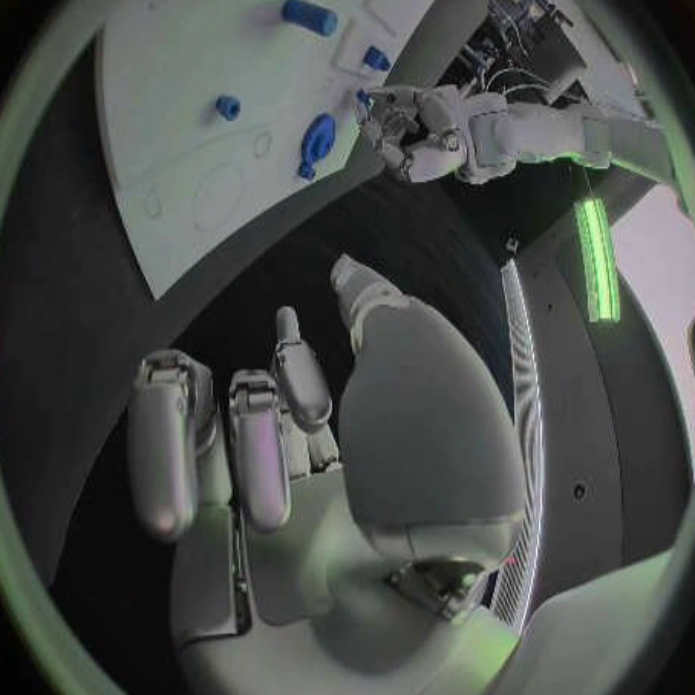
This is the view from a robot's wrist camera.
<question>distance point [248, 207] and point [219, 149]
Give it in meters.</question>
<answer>0.094 m</answer>
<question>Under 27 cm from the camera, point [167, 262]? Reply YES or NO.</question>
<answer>YES</answer>
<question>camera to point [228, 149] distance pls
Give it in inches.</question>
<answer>5.1 in</answer>
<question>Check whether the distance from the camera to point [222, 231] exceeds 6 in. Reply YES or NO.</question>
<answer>YES</answer>
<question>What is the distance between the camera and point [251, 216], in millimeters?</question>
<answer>231 mm</answer>
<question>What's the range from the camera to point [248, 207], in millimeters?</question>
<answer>215 mm</answer>
